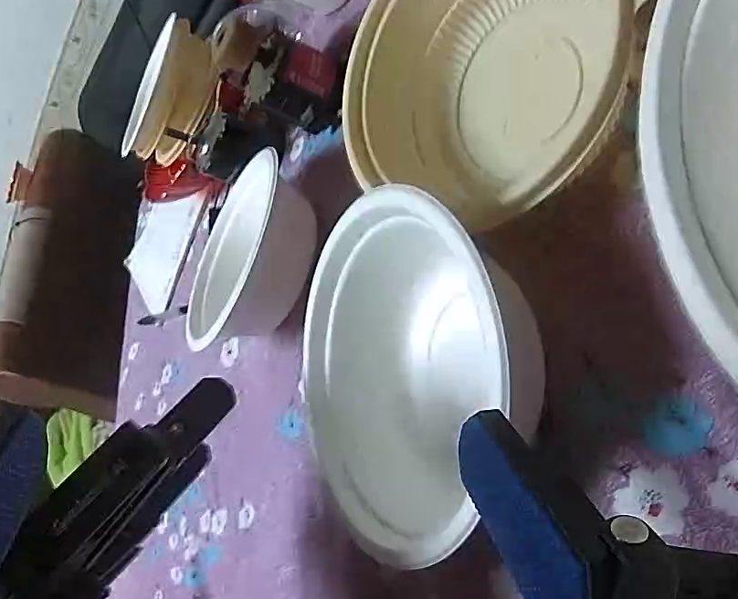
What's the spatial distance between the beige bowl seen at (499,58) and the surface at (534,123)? About 0.042 m.
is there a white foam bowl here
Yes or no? Yes.
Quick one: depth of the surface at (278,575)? About 0.279 m.
